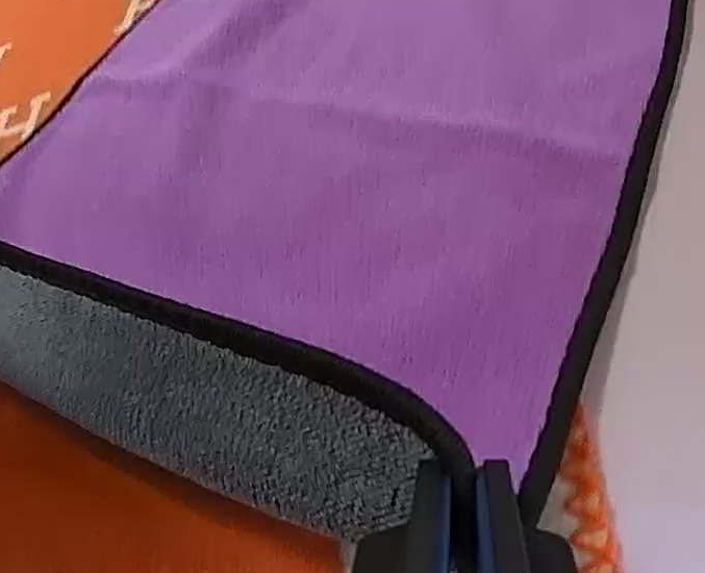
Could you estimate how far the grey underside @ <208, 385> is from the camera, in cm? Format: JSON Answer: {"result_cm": 15.3}
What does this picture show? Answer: A dark gripper is at the black-trimmed edge of a purple cloth with a fuzzy grey underside, which lies over orange fabric next to a pale surface.
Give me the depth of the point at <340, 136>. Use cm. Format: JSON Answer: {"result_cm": 24.4}
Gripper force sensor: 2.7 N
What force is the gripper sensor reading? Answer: The gripper force sensor reads 2.7 N.
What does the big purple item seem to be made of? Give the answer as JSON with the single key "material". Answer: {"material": "fabric"}
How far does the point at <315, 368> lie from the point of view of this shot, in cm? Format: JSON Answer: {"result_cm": 13.9}
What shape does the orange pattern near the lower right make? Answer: A zigzag
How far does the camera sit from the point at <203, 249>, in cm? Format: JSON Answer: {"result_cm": 23.2}
